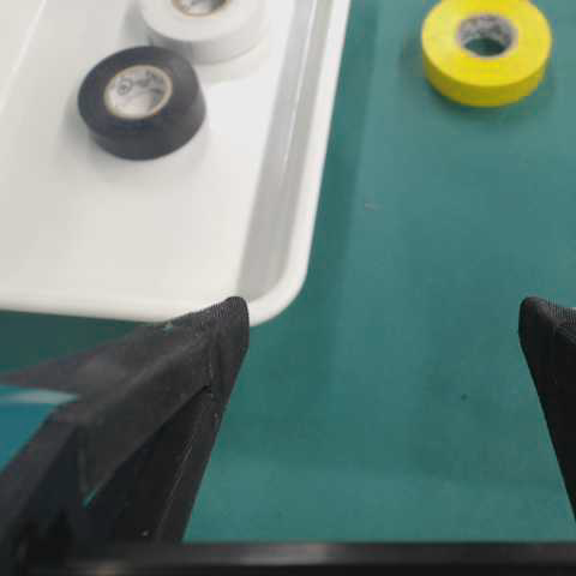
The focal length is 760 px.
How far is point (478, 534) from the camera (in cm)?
34.0
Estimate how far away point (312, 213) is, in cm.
36.8
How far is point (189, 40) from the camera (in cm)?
44.2
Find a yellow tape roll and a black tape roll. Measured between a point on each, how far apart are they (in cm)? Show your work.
Yellow tape roll: pixel (510, 27), depth: about 44.8 cm
Black tape roll: pixel (139, 101), depth: about 43.6 cm
Offset across the image: about 21.9 cm
Depth offset = 44.8 - 43.6 = 1.2 cm
Total distance = sqrt(offset across the image^2 + depth offset^2) = sqrt(21.9^2 + 1.2^2) = 21.9 cm
